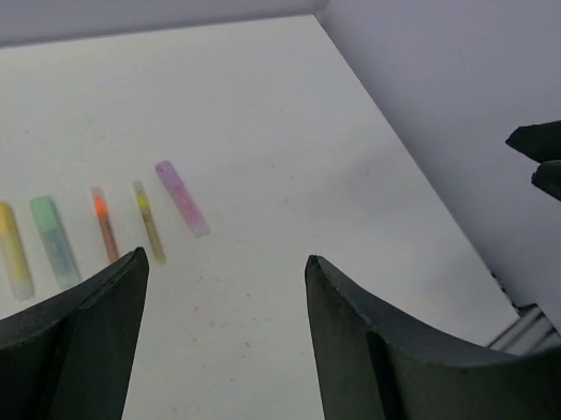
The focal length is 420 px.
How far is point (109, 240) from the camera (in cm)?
52.3
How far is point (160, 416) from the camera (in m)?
0.461
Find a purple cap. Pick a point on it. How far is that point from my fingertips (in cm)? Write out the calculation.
Where the fingertips would meet: pixel (227, 262), depth ≈ 14.9 cm
Purple cap: pixel (171, 178), depth ≈ 59.2 cm
Ahead = object depth − fingertip depth = 59.2 − 14.9 = 44.3 cm
Right of the fingertips ≈ -9.7 cm
Down from the fingertips ≈ -6.6 cm
Total distance = √(ahead² + right² + down²) = √(44.3² + (-9.7)² + (-6.6)²) = 45.8 cm
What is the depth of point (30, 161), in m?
0.533
